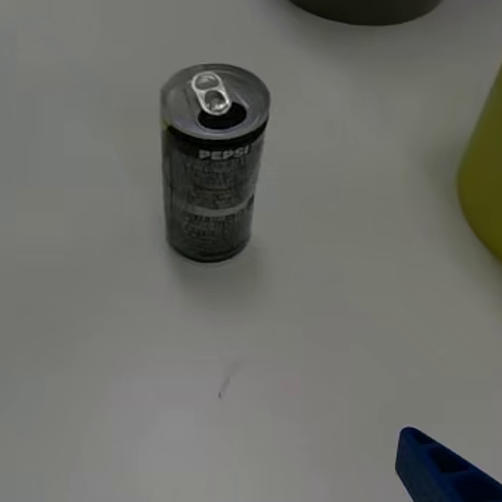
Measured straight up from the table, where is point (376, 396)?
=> approximately 0.0 cm
